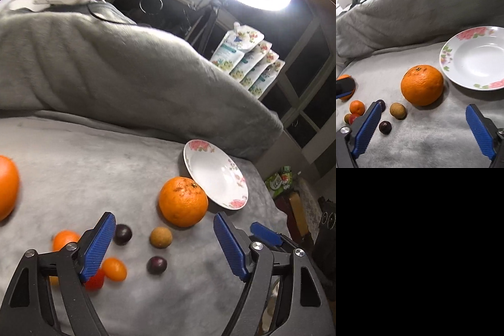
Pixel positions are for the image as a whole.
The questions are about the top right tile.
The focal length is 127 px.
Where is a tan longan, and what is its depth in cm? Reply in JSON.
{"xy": [398, 110], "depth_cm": 20.7}
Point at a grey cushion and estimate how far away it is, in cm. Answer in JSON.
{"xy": [442, 2], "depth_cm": 25.7}
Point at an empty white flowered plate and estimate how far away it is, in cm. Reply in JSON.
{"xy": [487, 58], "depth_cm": 23.1}
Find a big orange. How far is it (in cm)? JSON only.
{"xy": [422, 84], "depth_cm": 18.9}
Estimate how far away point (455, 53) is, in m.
0.260
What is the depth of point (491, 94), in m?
0.179
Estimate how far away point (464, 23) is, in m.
0.285
